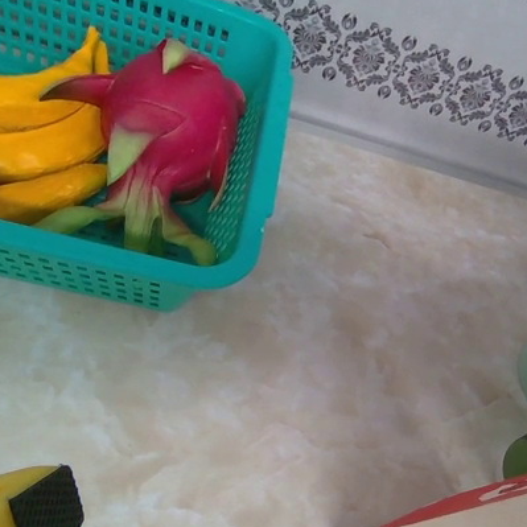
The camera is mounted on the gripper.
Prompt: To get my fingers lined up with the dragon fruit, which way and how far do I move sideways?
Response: 10.7 centimeters left or so.

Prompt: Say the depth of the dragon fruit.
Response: Roughly 34.1 centimeters from the viewpoint.

